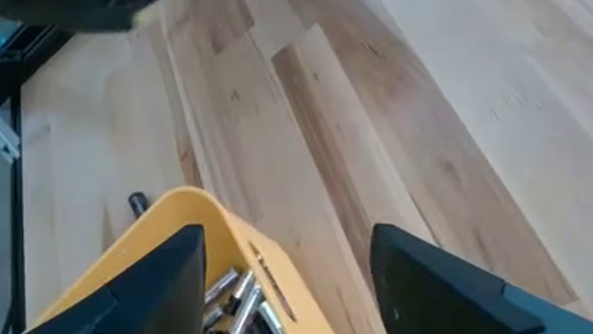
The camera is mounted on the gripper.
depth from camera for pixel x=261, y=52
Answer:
That's 36.7 centimetres.
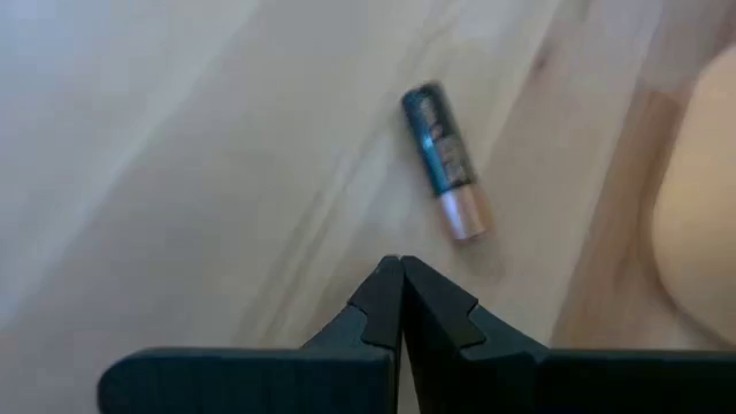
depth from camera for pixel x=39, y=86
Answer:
That's 10.0 centimetres.
